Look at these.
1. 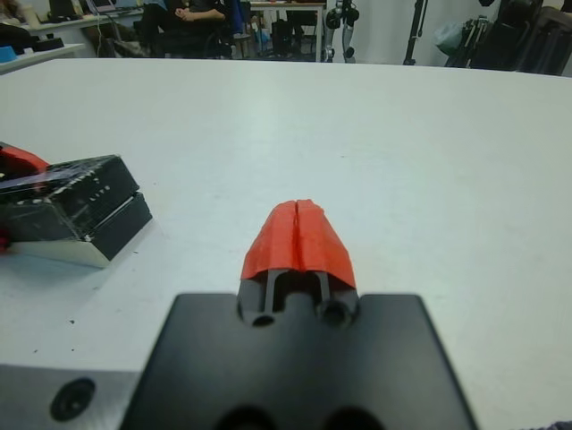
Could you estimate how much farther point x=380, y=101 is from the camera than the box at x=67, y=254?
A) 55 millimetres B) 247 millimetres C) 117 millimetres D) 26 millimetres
B) 247 millimetres
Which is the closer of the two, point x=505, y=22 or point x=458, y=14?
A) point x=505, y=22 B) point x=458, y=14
A) point x=505, y=22
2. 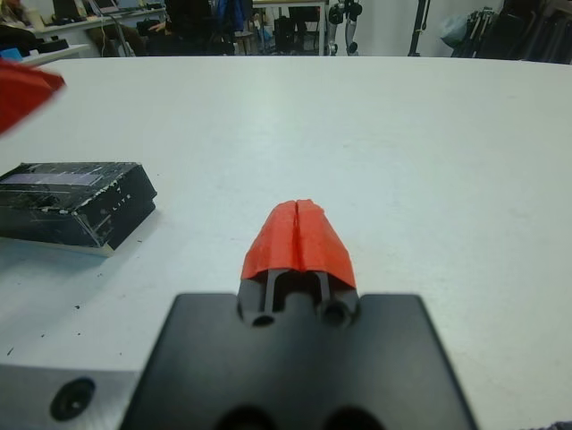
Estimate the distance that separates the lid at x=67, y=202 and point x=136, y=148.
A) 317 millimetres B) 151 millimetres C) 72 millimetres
B) 151 millimetres
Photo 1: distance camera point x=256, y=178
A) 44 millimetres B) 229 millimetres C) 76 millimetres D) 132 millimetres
B) 229 millimetres
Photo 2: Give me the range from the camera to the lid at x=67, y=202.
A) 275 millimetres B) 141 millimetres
B) 141 millimetres
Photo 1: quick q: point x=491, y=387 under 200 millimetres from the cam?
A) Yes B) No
A) Yes
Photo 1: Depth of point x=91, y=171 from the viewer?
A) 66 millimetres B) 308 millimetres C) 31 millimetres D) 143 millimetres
D) 143 millimetres
